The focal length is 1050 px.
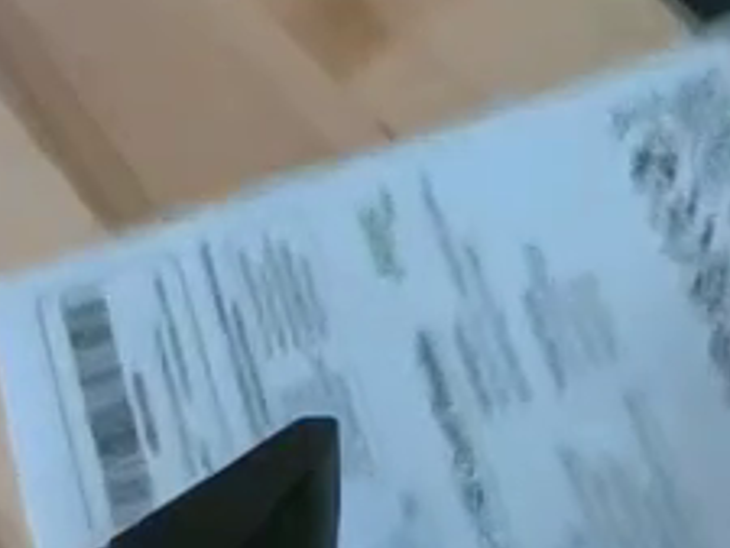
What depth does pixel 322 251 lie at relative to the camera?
0.15 meters

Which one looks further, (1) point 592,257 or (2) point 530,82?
(2) point 530,82

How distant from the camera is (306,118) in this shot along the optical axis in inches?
6.89

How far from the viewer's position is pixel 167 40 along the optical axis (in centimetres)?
18.4

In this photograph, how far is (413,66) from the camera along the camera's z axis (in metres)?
0.17

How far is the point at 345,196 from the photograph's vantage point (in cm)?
15.1

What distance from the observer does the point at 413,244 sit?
0.484 feet

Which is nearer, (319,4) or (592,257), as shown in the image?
(592,257)

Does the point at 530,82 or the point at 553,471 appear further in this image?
the point at 530,82

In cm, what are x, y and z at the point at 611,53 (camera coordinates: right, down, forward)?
(4.1, -3.6, 17.1)

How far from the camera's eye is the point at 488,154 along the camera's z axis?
152mm

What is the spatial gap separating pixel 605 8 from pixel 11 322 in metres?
0.10

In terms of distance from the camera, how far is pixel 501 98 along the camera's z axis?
6.72 inches

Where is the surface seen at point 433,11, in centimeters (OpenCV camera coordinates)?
(1.2, -4.4, 17.8)

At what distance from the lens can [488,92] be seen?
17.1cm

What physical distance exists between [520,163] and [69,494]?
7.6cm

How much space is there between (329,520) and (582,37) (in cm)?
10.4

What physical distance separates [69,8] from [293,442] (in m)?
0.12

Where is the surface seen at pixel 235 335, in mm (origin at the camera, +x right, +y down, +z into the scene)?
(-17, 8, 146)

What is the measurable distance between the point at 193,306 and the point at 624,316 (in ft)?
0.19

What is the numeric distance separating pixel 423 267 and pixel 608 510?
41mm
